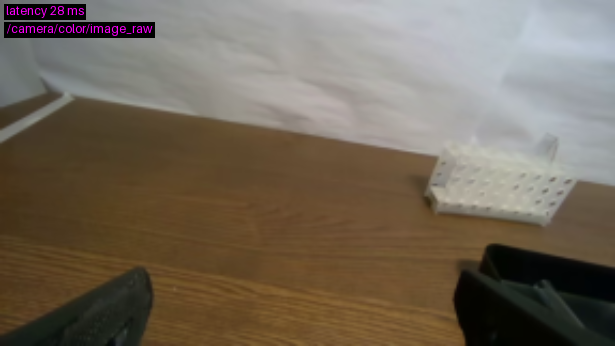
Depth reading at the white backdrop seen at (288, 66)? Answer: 57.6 centimeters
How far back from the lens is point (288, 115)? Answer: 62.5 centimeters
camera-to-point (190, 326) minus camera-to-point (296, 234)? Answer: -11.5 centimeters
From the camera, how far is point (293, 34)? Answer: 54.5 centimeters
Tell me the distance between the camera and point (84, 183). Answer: 40.5 centimeters
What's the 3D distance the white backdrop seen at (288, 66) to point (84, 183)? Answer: 37.5 centimeters
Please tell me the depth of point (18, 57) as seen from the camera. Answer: 60.6 centimeters
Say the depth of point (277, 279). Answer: 31.5 centimeters
